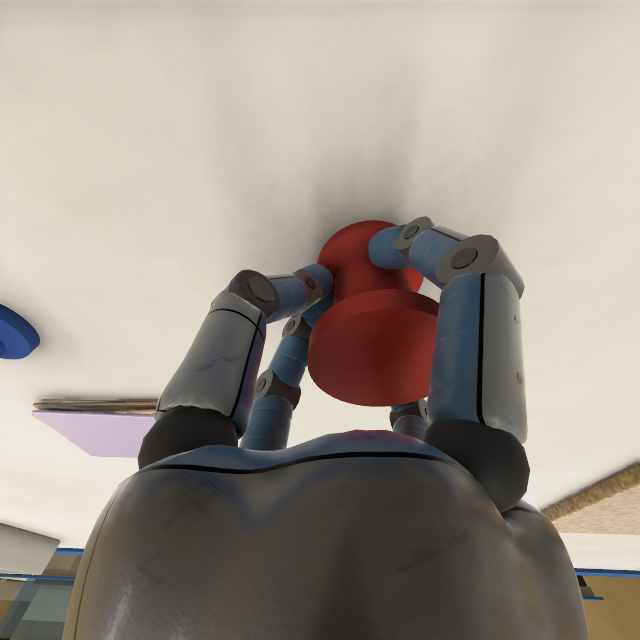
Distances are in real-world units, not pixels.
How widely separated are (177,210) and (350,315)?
0.096 m

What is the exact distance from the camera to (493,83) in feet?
0.292

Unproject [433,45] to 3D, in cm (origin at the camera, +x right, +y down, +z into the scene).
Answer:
(3.5, -8.5, 8.3)

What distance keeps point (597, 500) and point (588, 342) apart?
30.4cm

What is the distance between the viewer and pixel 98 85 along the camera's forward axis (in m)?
0.092

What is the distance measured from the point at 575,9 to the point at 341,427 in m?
0.263

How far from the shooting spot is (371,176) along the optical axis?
109 mm

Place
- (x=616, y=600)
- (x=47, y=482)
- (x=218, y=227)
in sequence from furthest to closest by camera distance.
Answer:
1. (x=616, y=600)
2. (x=47, y=482)
3. (x=218, y=227)

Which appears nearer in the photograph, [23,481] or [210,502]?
[210,502]

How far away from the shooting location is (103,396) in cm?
22.9

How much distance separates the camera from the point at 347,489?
2.9 cm

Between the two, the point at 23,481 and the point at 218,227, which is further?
the point at 23,481

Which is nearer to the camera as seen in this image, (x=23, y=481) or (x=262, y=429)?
(x=262, y=429)

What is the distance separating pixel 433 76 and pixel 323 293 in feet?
0.263

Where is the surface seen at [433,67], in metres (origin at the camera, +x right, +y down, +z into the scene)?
(0.036, -0.081, 0.087)

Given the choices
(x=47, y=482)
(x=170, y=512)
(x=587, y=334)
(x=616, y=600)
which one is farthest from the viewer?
(x=616, y=600)

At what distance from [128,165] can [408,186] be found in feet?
0.372

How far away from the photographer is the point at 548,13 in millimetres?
78

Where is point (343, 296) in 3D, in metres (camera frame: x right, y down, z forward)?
(0.009, -0.009, 0.105)

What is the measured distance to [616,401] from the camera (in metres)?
0.210

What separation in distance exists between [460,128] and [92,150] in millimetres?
139

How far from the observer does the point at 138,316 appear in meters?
0.165

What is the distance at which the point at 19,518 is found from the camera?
0.572m
